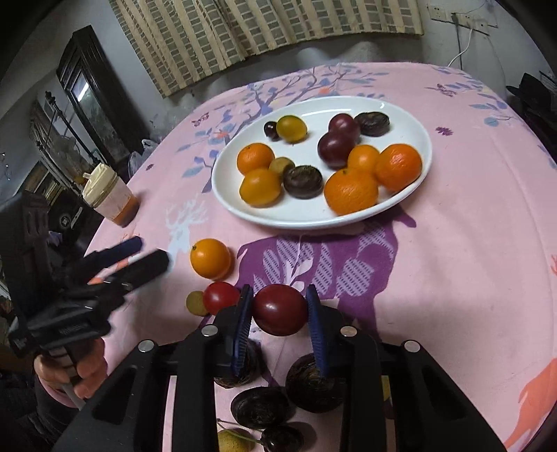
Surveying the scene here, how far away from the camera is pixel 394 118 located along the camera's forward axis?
0.706ft

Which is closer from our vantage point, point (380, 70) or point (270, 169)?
point (270, 169)

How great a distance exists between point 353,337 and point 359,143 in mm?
231

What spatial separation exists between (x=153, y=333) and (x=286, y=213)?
189 millimetres

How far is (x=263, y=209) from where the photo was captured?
21.0 centimetres

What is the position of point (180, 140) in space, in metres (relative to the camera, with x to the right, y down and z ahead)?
(-0.252, -0.245, 0.466)

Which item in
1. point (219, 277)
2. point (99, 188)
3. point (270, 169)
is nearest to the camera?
point (219, 277)

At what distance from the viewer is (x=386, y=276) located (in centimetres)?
14.2

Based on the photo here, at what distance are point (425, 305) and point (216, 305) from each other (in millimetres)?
156

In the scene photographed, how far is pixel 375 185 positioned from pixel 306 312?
0.345 ft

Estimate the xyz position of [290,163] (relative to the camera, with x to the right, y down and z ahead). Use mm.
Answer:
(11, -76, 212)

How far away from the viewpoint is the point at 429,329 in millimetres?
109

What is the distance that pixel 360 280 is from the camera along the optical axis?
148 mm

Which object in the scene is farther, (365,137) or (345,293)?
(365,137)

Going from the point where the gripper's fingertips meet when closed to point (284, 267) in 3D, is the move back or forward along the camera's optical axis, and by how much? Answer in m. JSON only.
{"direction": "forward", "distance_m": 0.046}

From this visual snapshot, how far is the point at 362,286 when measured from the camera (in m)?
0.145

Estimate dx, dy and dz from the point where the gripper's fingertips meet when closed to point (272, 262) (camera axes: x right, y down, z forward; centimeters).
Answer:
(-0.7, -1.5, 5.2)

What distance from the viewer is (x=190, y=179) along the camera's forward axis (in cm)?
33.1

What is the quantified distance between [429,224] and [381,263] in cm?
5.7

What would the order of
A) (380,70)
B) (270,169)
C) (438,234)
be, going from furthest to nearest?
(380,70)
(270,169)
(438,234)

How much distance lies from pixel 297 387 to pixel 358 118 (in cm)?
28.2

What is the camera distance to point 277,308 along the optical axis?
0.355 ft

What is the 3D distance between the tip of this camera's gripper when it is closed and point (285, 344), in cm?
4.3

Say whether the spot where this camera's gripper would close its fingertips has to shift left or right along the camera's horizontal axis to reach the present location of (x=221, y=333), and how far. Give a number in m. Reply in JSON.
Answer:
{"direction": "left", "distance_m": 0.024}

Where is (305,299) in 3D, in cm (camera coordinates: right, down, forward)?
(1.4, 3.5, 11.6)

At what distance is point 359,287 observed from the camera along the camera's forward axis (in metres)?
0.145

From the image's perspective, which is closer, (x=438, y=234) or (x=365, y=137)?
(x=438, y=234)
